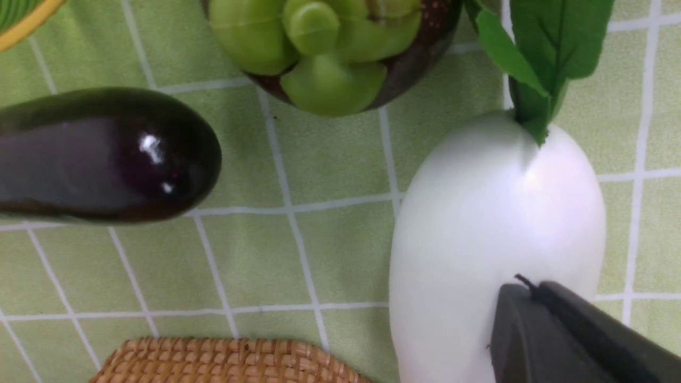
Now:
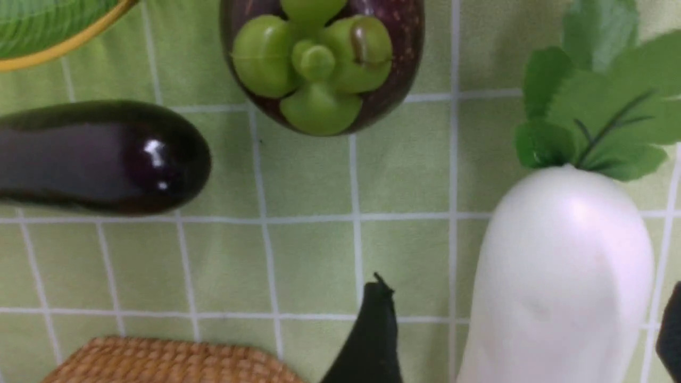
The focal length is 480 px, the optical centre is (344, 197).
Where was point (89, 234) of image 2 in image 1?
[100, 236]
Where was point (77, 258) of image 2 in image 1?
[94, 261]
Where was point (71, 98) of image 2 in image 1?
[51, 87]
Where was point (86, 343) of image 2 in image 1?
[120, 346]
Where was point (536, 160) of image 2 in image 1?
moved
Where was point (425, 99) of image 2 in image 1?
[470, 50]
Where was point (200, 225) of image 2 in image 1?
[220, 217]
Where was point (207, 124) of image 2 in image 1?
[210, 104]
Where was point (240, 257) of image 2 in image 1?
[268, 248]
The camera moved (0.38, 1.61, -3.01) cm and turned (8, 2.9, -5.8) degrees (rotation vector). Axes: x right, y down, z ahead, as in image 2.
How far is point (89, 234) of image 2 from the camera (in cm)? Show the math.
In image 1: (100, 236)
Lens distortion: small
Without the rotation = (100, 236) rotated by (-8, -2.9, 5.8) degrees = (57, 279)
Parallax in y = 279 - 234 = 45 px
Pixels from centre = 279 - 197 = 82 px
Depth = (focal length × move down - pixels from centre × move ahead) / parallax = (480 × 1.61 - 82 × (-3.01)) / 45 = (772.8 - (-246.82)) / 45 = 1019.62 / 45 = 22.7 cm
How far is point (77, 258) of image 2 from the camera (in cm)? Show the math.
In image 1: (94, 261)
Lens distortion: small
Without the rotation = (94, 261) rotated by (-8, -2.9, 5.8) degrees = (46, 305)
Parallax in y = 305 - 258 = 47 px
Pixels from centre = 305 - 197 = 108 px
Depth = (focal length × move down - pixels from centre × move ahead) / parallax = (480 × 1.61 - 108 × (-3.01)) / 47 = (772.8 - (-325.08)) / 47 = 1097.88 / 47 = 23.4 cm
